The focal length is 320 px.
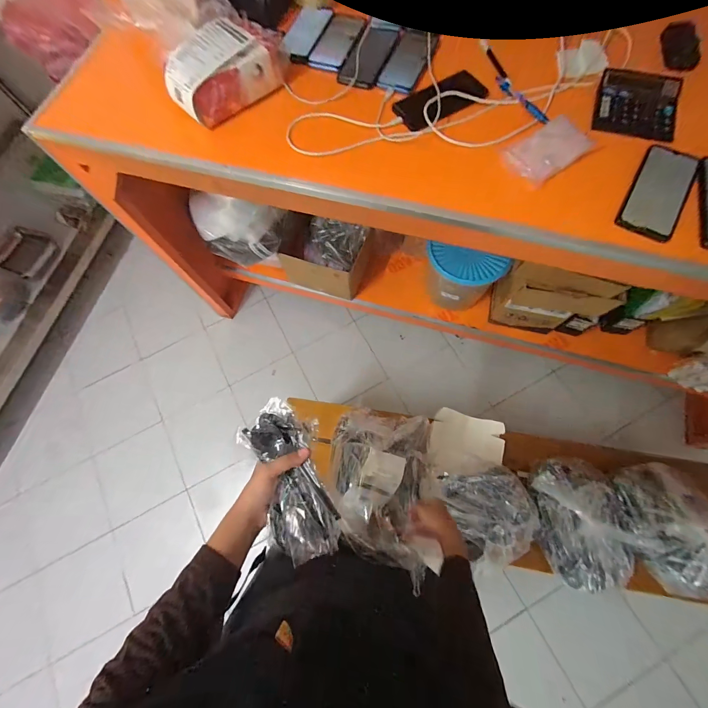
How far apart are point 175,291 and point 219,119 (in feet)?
3.34

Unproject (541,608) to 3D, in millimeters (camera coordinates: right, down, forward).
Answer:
(621, 843, 1063)

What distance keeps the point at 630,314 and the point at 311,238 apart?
1.11m

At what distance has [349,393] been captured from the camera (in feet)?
4.84

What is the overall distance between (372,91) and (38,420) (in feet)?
5.81

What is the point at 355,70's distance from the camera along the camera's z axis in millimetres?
635

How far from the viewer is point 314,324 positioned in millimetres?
1456

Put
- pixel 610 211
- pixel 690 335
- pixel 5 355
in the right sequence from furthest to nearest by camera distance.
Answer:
pixel 5 355, pixel 690 335, pixel 610 211

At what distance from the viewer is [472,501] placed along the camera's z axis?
0.70 m

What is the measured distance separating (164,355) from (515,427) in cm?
157.1

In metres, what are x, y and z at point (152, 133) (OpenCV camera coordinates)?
(-0.507, -0.555, 0.811)

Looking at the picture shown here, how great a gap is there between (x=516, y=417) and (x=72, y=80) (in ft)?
5.45

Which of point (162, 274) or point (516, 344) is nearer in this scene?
point (516, 344)

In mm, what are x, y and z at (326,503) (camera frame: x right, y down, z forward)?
(-34, 184, 396)

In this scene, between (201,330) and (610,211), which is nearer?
(610,211)

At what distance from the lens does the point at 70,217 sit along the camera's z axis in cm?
142.7

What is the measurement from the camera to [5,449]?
1.33m

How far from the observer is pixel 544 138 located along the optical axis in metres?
0.53

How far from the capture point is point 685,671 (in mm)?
1022

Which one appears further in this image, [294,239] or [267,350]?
[267,350]

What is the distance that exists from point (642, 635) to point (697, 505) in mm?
766

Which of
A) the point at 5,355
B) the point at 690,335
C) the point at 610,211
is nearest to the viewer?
the point at 610,211

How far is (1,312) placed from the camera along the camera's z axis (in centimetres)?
131.0
